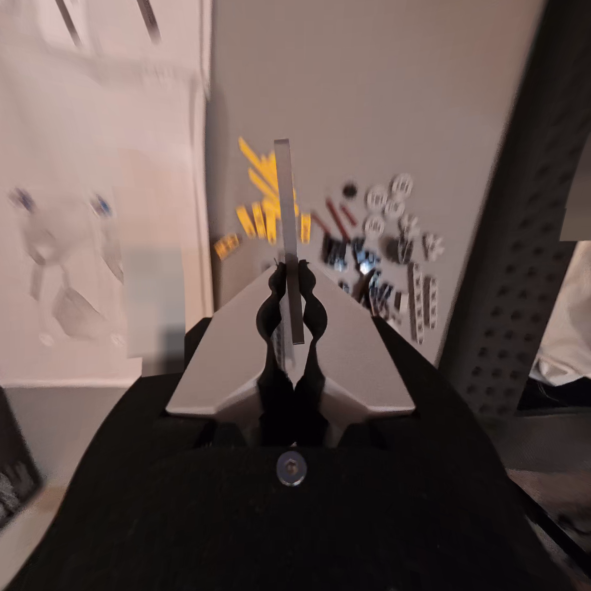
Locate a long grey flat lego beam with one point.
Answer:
(289, 230)

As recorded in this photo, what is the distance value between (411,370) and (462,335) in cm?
22.7

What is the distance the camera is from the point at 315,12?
7.51 inches

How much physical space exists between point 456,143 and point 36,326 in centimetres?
40.9

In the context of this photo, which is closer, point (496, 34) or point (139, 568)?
point (139, 568)

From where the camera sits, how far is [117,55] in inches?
7.05

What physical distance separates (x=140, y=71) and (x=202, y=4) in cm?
6.7

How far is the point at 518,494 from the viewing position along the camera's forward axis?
51.2 cm

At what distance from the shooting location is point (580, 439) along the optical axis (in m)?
0.35

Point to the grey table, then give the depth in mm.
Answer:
(367, 105), 210 mm

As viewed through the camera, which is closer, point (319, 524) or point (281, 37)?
point (319, 524)

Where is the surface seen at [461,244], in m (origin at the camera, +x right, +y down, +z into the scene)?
(0.167, -0.051, 0.248)

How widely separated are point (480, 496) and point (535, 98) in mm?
312

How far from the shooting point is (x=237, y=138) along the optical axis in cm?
20.5

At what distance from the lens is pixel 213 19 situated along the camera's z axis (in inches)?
7.28

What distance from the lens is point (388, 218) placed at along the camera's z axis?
0.763 feet

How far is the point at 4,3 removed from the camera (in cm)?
16.5

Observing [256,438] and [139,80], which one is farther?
[256,438]

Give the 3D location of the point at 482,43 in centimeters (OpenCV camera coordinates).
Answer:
(15.7, -21.3, 20.9)
